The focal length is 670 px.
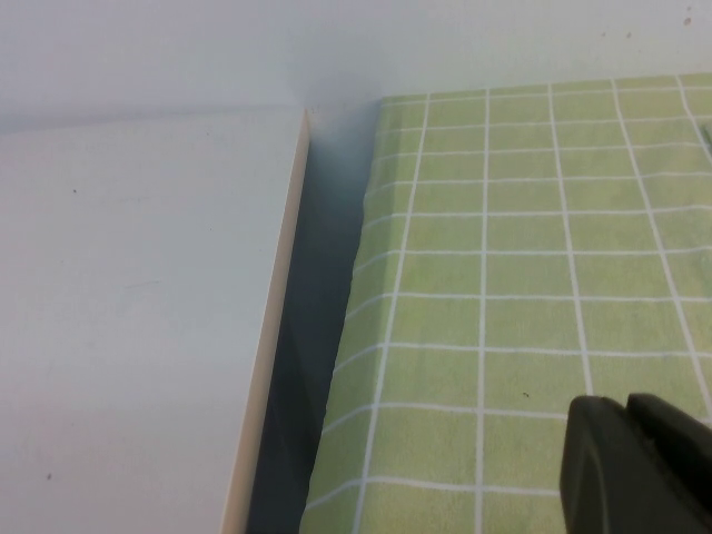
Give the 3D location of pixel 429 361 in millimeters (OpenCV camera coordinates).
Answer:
(39, 43, 339)

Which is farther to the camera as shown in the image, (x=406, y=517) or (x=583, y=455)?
(x=406, y=517)

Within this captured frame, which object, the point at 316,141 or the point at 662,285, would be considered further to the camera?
the point at 316,141

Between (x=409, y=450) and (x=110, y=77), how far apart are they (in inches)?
18.30

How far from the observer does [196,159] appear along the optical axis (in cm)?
58.2

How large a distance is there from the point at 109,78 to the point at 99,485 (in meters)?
0.405

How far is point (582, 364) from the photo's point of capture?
0.323m

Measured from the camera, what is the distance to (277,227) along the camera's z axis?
484 millimetres

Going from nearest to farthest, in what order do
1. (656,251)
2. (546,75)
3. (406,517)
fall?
(406,517) < (656,251) < (546,75)

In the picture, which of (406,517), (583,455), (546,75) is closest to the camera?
(583,455)

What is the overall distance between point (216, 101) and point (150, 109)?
2.53 inches

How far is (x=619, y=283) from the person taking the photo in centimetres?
36.3

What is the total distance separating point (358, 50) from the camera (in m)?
0.565

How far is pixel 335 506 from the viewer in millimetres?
288

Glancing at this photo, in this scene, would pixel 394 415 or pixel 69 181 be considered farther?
pixel 69 181

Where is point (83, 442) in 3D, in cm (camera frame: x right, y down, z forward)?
(-13.9, 8.6, 35.1)

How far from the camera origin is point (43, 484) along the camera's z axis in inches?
13.10

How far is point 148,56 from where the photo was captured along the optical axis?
1.924 ft

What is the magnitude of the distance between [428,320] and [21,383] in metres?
0.238

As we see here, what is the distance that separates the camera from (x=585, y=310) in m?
0.350

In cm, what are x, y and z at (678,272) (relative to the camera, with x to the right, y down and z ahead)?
(17.4, -0.2, 36.2)

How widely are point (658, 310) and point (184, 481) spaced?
25.0cm

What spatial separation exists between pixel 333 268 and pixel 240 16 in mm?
277
